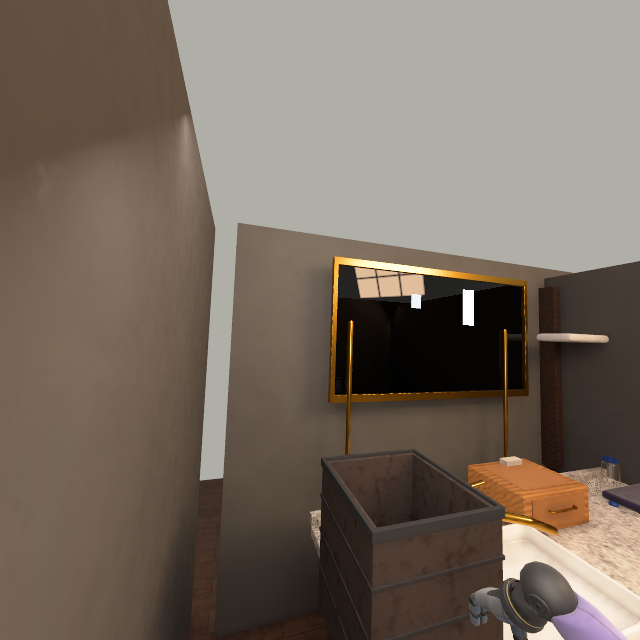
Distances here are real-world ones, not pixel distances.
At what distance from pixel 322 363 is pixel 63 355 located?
164.9 cm

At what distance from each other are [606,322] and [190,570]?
336.6 cm

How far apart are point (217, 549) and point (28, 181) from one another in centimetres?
296.9

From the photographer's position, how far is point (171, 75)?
0.67 m

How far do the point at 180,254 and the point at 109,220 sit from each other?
0.49 meters

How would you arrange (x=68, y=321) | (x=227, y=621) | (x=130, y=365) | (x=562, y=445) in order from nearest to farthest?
(x=68, y=321) → (x=130, y=365) → (x=227, y=621) → (x=562, y=445)

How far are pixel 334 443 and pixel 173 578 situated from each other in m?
1.09

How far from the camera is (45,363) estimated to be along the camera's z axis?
28.2 centimetres

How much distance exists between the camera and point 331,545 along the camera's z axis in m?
0.89

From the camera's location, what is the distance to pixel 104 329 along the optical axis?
402 millimetres

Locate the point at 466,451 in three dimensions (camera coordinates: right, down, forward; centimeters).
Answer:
(119.7, 107.4, 222.1)

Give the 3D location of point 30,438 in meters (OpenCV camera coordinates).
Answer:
(-0.284, 0.116, 0.267)

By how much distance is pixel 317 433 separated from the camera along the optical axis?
1870 millimetres

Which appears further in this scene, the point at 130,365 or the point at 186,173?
the point at 186,173

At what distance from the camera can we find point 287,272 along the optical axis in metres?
1.87

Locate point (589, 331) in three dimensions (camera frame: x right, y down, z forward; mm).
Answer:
(2213, 94, 2232)

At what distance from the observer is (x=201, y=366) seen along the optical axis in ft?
5.11

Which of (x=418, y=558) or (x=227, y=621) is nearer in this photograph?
(x=418, y=558)

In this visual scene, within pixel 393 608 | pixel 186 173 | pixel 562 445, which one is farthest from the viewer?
pixel 562 445

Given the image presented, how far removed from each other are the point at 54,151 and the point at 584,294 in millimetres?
3192

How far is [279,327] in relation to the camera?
1.83 m

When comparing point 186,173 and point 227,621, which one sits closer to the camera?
point 186,173

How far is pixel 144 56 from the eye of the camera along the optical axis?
49.4 centimetres
